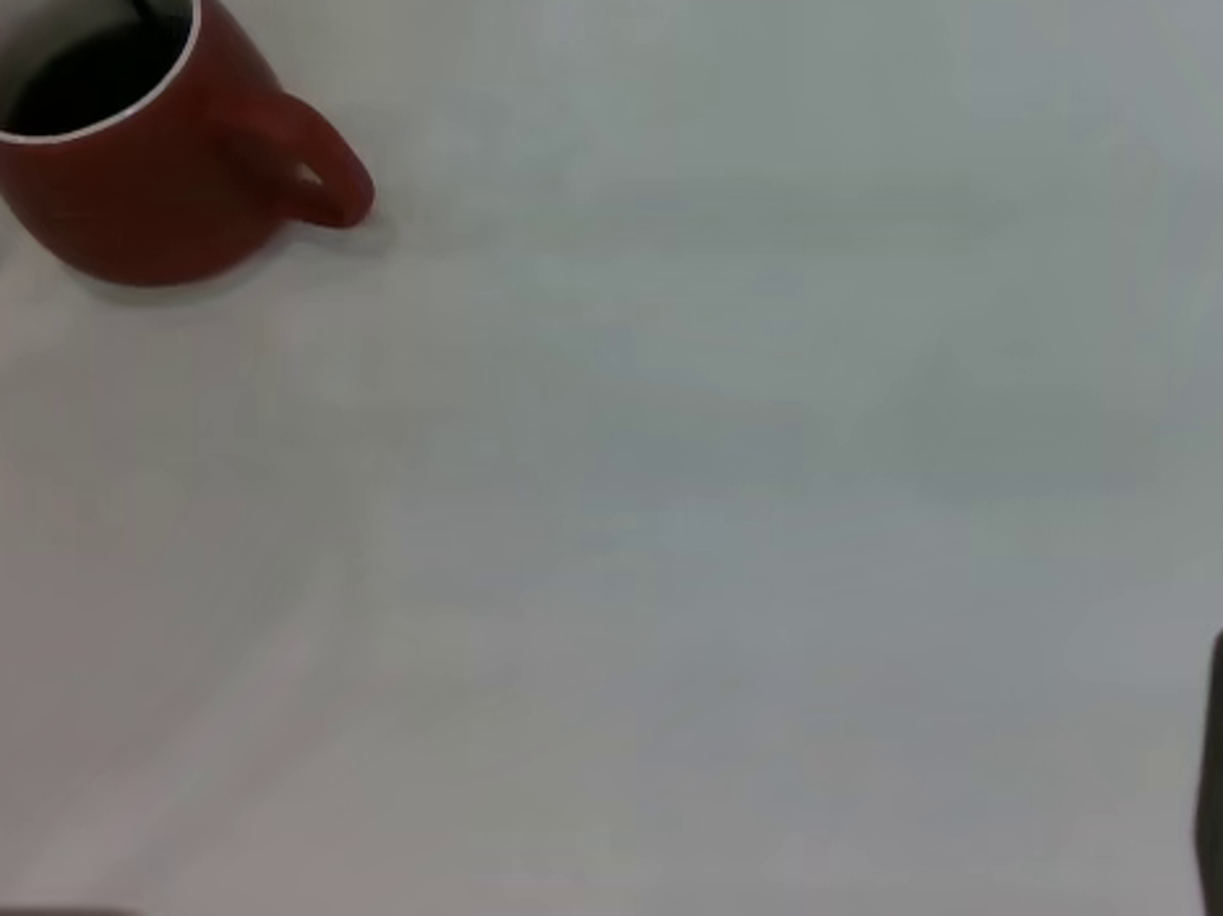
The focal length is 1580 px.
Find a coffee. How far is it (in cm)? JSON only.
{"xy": [110, 69], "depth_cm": 55.6}
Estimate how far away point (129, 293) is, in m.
0.553
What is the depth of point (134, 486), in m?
0.516
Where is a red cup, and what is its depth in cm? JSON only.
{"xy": [168, 191], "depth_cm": 51.7}
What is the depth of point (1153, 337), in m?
0.533
